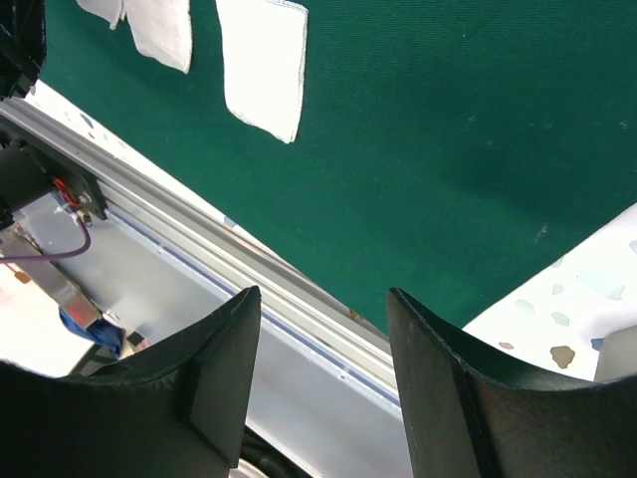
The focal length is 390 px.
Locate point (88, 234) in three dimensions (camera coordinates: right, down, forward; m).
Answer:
(-0.322, -0.014, 0.525)

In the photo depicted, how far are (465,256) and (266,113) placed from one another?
128 millimetres

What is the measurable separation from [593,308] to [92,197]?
46.7 centimetres

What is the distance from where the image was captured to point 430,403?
0.087 m

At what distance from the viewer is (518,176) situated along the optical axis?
0.155m

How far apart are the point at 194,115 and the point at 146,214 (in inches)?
7.43

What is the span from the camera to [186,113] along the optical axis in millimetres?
249

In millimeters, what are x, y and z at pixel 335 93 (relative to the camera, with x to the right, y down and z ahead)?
(4, -69, 178)

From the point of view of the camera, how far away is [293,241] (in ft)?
0.902

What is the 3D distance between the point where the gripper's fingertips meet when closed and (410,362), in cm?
5.2

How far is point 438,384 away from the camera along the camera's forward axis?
8.0 cm

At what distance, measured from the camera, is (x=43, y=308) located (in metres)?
2.404

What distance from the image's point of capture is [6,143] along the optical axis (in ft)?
1.508

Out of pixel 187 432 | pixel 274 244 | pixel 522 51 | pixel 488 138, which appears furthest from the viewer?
pixel 274 244

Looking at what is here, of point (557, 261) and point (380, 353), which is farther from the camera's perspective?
point (380, 353)

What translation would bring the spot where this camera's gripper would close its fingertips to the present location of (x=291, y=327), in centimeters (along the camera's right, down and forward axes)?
(-3.2, 6.0, 22.4)

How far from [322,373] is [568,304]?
0.269m

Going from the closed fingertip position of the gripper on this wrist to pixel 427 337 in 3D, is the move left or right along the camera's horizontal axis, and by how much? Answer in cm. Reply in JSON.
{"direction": "right", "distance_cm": 2.5}

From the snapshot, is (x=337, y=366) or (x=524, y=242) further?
(x=337, y=366)

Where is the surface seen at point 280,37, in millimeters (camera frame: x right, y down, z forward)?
(-21, -93, 175)

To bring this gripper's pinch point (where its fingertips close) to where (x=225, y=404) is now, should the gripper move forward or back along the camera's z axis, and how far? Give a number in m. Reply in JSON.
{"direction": "back", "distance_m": 0.053}

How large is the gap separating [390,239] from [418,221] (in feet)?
0.080

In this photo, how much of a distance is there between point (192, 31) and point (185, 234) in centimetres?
21.2

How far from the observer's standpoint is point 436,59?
144mm

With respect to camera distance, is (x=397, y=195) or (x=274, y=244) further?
(x=274, y=244)

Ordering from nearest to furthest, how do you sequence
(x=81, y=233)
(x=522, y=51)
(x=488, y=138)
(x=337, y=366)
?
(x=522, y=51) → (x=488, y=138) → (x=337, y=366) → (x=81, y=233)

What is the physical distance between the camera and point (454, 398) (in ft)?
0.229
